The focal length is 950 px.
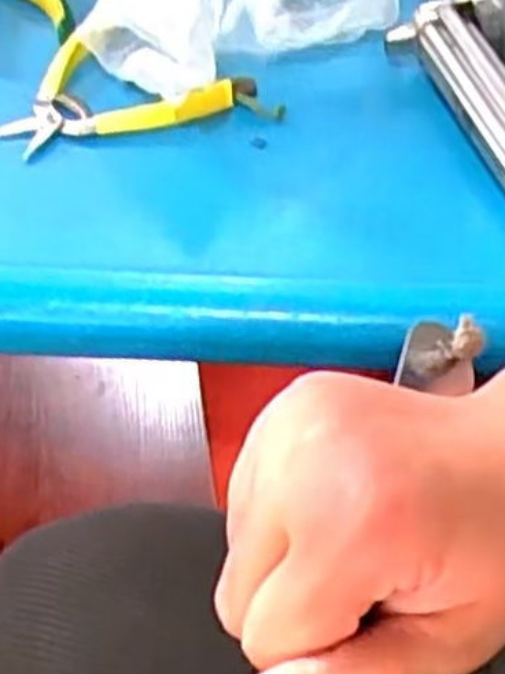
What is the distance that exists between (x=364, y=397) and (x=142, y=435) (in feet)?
2.804

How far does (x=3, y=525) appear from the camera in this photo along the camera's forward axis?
3.141 ft

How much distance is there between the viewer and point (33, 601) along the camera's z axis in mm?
363

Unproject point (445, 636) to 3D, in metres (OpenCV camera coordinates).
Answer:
(0.045, 0.070, 0.215)

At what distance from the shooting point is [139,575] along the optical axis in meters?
0.337

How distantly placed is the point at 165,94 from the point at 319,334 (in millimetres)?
178

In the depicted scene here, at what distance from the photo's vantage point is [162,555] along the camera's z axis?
0.349 meters

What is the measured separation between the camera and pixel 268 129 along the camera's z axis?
56.5 cm

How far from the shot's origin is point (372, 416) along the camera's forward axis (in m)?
0.231

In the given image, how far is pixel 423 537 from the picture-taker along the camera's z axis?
0.683ft

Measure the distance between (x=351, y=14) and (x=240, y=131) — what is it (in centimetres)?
10.7

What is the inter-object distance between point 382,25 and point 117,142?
0.180 meters

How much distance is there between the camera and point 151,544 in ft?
1.156

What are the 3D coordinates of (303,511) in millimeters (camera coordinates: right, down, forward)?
(12, 40, 214)

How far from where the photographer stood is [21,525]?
0.958 meters

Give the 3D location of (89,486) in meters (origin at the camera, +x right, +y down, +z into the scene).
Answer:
(-0.175, 0.163, 1.018)
